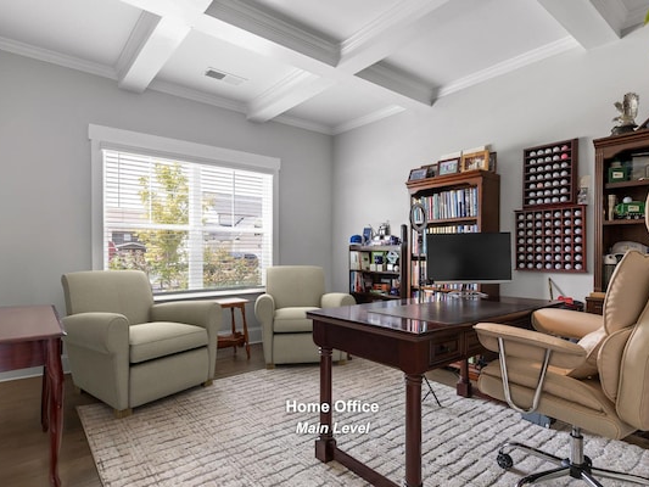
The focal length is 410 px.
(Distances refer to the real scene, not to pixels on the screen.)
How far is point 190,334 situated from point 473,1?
9.62 feet

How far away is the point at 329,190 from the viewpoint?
219 inches

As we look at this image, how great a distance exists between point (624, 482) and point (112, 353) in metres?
2.88

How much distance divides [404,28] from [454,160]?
140 cm

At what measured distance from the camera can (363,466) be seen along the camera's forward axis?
2003 millimetres

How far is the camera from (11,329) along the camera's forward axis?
1.89 meters

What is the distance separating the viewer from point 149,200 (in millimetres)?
4172

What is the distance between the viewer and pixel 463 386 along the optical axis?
301 centimetres

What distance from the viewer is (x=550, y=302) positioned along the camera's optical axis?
2610 mm

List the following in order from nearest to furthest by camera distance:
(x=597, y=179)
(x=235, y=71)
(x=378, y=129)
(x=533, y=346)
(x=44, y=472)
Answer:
(x=533, y=346) → (x=44, y=472) → (x=597, y=179) → (x=235, y=71) → (x=378, y=129)

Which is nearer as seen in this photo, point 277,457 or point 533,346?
point 533,346

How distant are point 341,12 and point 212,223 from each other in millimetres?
2596

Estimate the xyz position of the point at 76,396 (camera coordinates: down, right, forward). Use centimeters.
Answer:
(113, -183, 306)

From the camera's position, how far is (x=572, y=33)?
2866 mm

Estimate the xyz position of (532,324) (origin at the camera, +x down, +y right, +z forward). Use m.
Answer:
(0.46, 1.19, 2.31)

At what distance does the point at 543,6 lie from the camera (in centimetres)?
256

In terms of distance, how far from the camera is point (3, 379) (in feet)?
11.0

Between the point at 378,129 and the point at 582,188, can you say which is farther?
the point at 378,129

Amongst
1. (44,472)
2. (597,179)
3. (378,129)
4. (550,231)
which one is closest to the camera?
(44,472)

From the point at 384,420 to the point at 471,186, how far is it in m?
2.11

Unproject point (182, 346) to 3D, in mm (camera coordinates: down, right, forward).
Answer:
(747, -1033, 2998)

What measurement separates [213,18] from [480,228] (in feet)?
8.38
